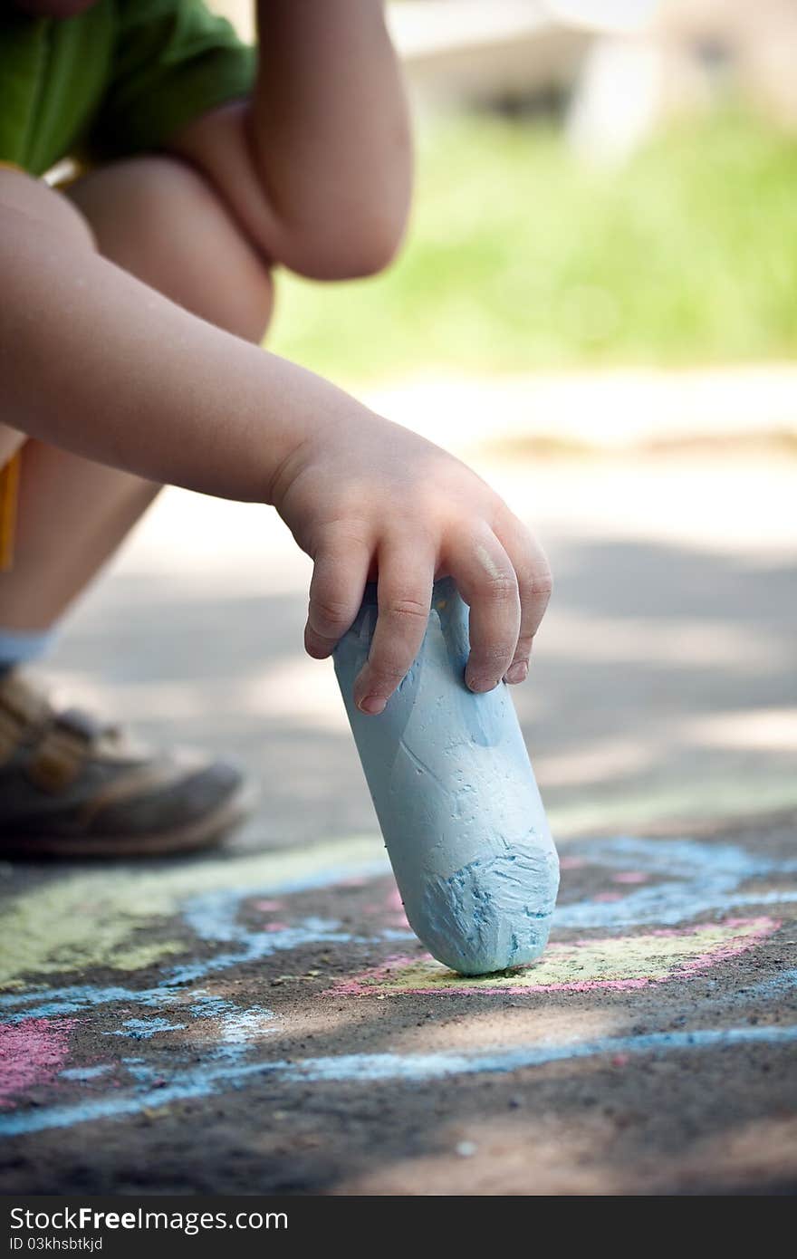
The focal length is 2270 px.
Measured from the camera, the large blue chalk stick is twenty-two inches away.
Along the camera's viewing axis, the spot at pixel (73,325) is twenty-three inches out.
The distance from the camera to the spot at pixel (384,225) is thirty inches.
